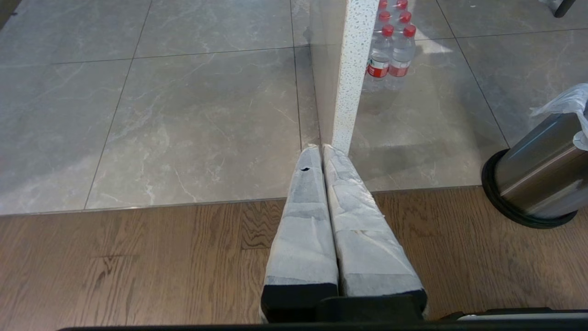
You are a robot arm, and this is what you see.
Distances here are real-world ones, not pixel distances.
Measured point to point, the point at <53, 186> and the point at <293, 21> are 100.5 centimetres apart.
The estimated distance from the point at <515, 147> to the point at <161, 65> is 114.1 centimetres.
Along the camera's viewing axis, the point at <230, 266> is 72.5 centimetres out.
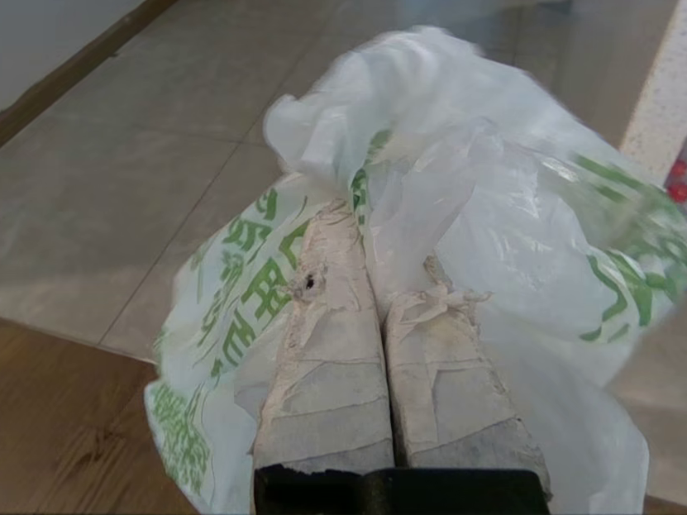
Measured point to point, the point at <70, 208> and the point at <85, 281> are 23.5 centimetres apart.
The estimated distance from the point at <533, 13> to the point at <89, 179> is 146.5 centimetres.
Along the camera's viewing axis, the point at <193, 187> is 118.8 centimetres out.
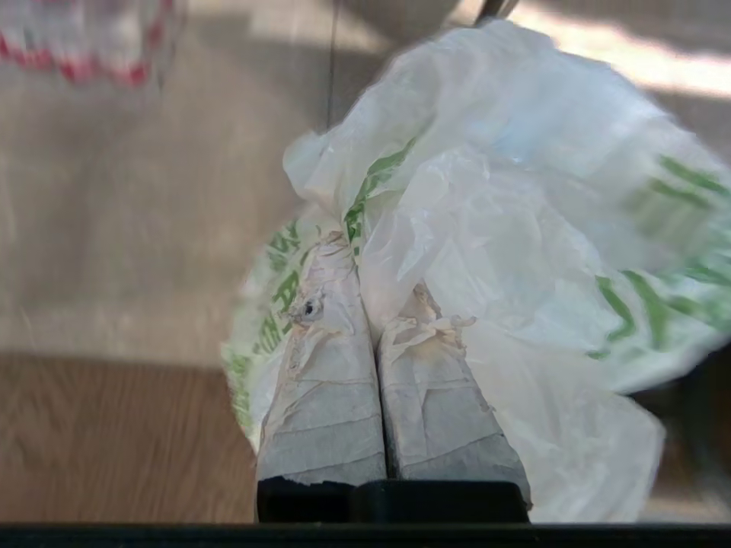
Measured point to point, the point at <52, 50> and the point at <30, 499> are 55.3 centimetres apart.
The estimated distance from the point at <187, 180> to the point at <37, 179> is 20.4 centimetres.
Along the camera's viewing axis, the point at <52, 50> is 59.7 centimetres out.
